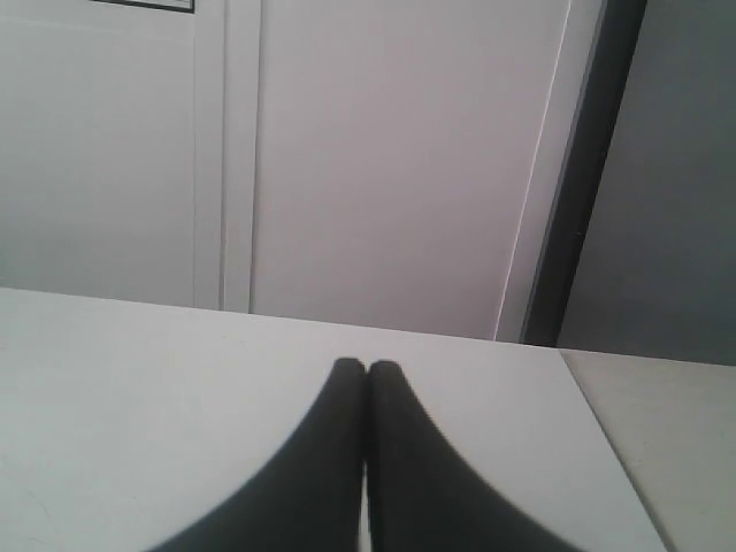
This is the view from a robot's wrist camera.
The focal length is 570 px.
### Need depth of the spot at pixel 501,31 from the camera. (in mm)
1070 mm

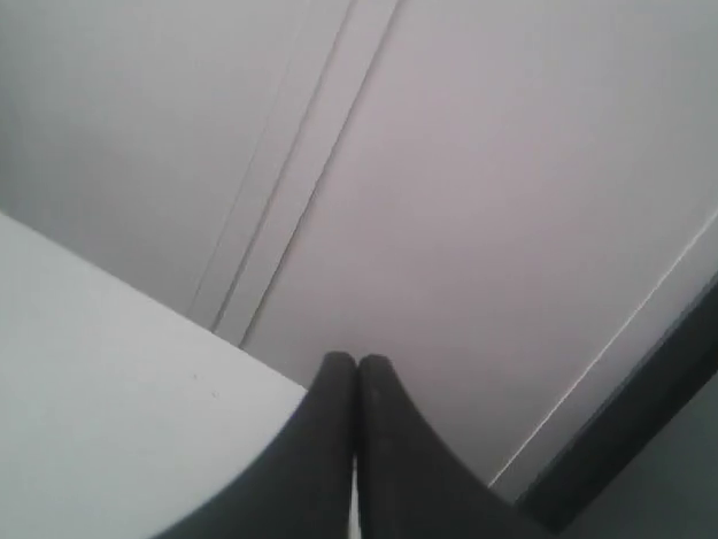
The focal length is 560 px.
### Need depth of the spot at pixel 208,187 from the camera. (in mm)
1059 mm

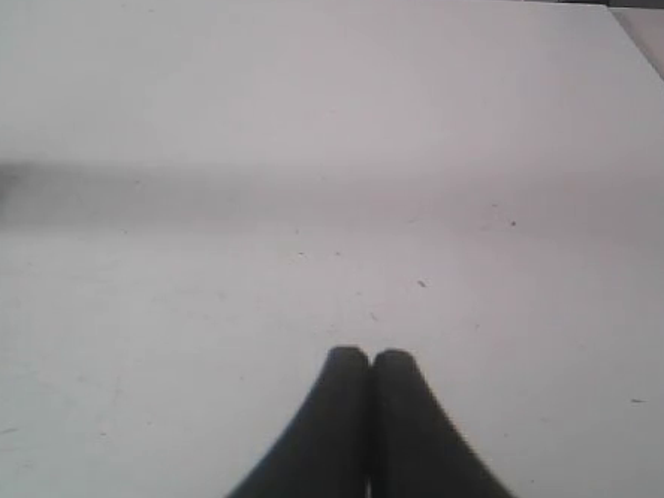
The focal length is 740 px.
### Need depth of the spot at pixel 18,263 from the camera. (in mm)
383 mm

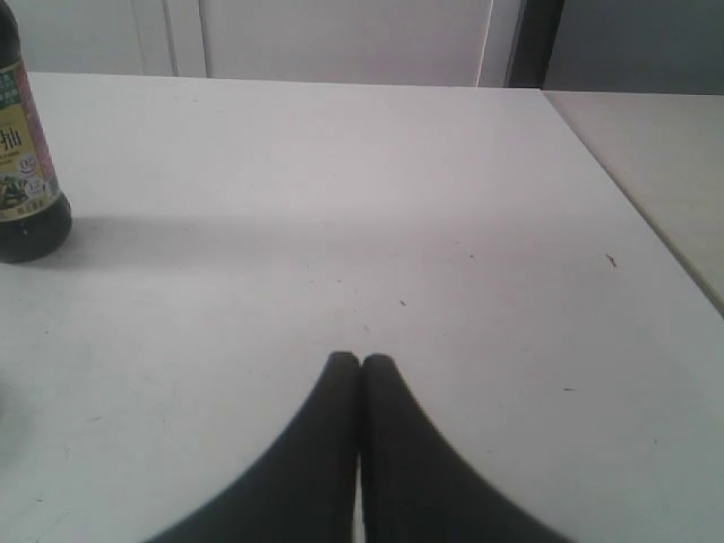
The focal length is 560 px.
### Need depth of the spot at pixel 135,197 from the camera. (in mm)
471 mm

